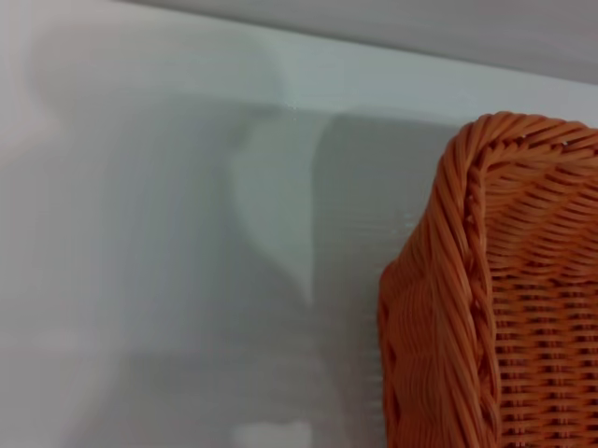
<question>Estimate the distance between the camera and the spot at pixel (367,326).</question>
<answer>10.0in</answer>
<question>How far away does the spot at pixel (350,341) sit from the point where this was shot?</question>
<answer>9.8in</answer>
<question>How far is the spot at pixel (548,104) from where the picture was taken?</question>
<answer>12.4in</answer>
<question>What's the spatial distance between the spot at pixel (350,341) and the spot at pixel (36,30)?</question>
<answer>7.4in</answer>
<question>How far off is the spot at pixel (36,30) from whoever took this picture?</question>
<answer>9.6in</answer>
